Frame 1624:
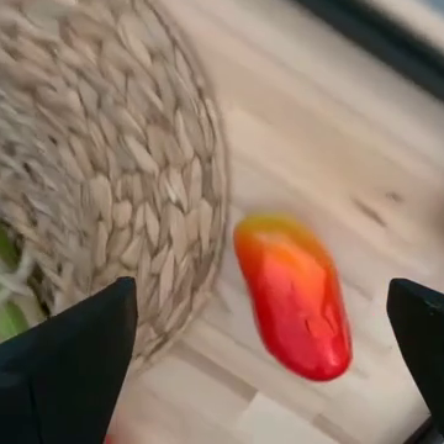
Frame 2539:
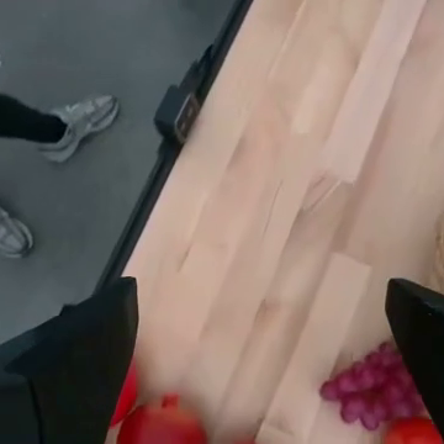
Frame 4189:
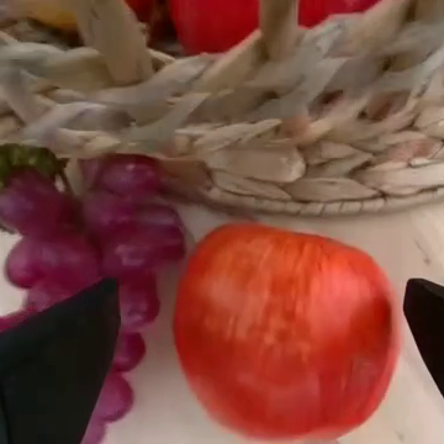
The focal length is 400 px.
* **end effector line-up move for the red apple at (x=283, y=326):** Right by 3mm, down by 6mm
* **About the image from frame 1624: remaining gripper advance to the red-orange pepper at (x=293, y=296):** 118mm
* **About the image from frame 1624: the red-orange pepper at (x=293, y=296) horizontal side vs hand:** Right
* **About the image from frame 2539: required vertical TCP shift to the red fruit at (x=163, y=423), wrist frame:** Down by 221mm
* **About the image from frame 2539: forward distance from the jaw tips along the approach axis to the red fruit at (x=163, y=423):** 161mm
